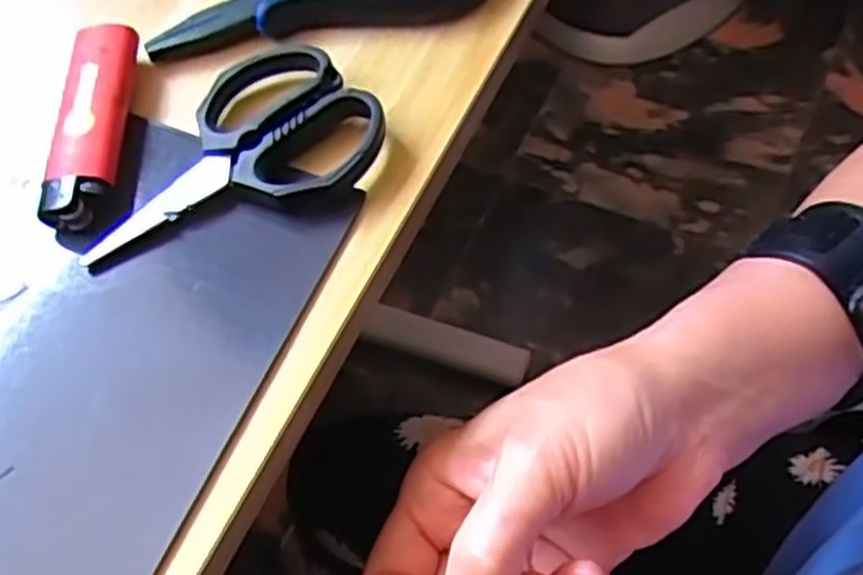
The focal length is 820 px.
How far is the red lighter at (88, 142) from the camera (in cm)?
26.4
